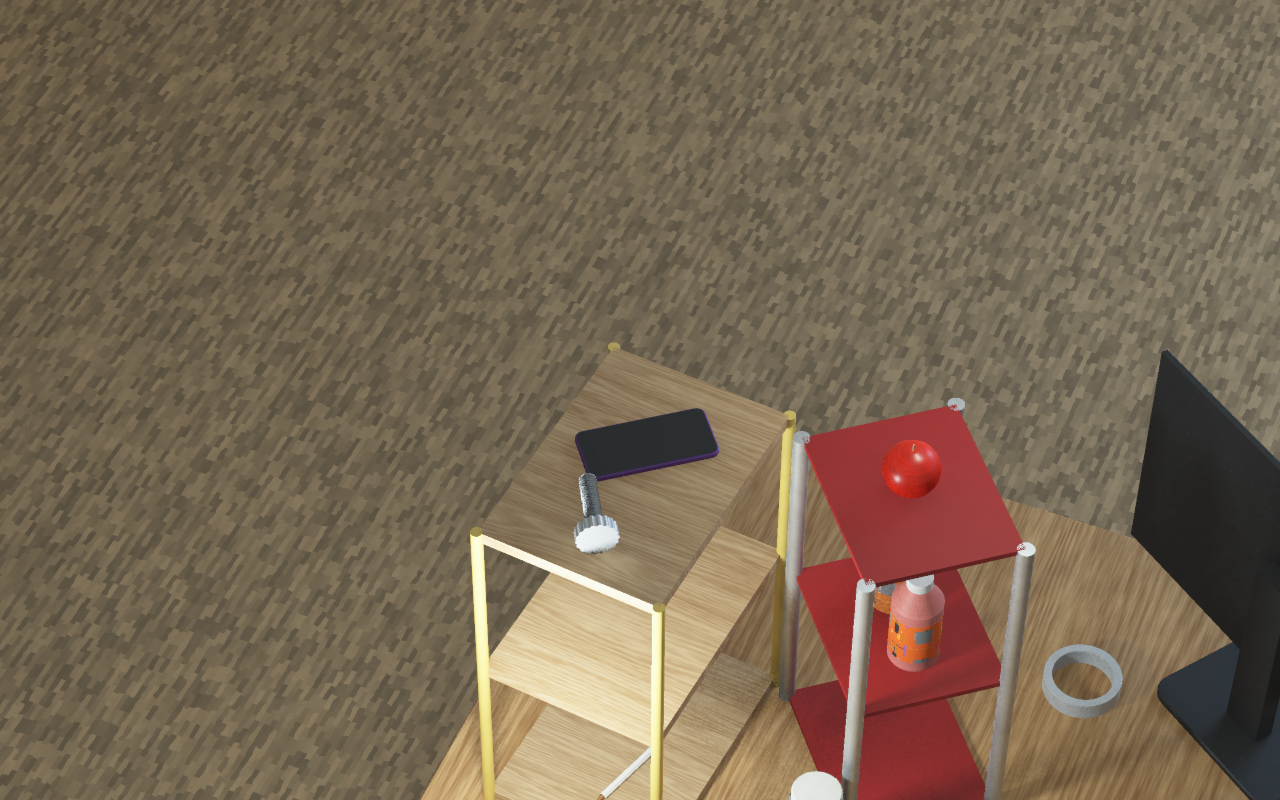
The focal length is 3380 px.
the spot at pixel <839, 724> ↔ the bolt at <594, 523> distance - 2 feet
camera depth of the bottle at <915, 624> - 12 feet
viewer distance to the spot at pixel <162, 545> - 18 feet
